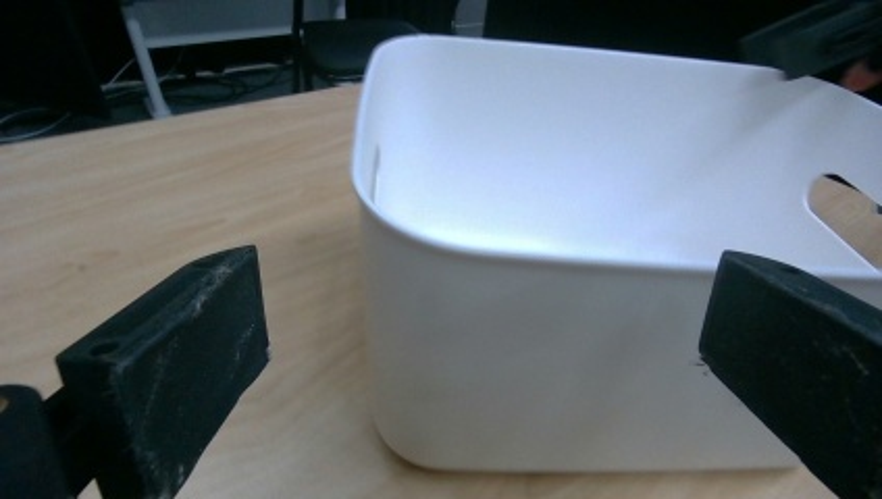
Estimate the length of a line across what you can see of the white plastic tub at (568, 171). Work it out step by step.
Physical span ≈ 22.2 cm
Edges: (617, 53), (617, 468)
Apparent span = 468 − 53 = 415 px
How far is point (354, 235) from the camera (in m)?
0.343
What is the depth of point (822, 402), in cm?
6.7
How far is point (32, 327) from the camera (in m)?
0.255
